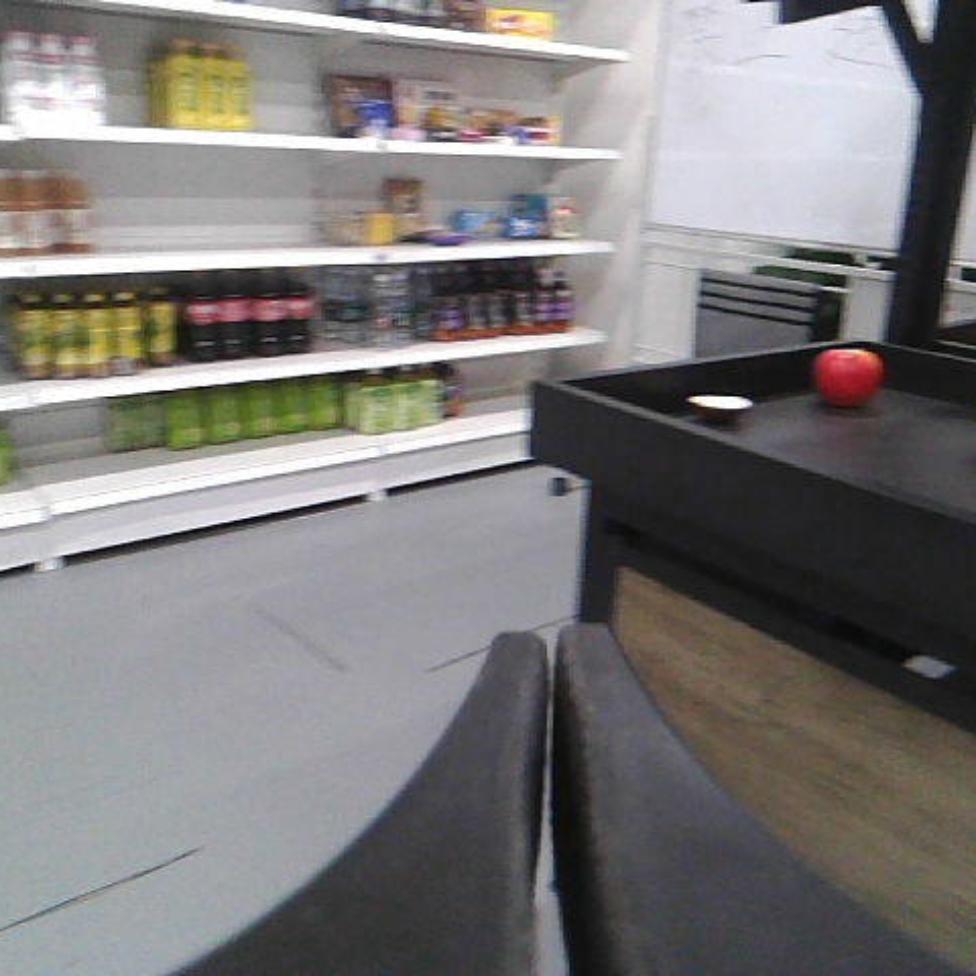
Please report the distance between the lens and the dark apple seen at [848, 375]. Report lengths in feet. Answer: 4.7
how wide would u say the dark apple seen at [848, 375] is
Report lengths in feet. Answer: 0.3
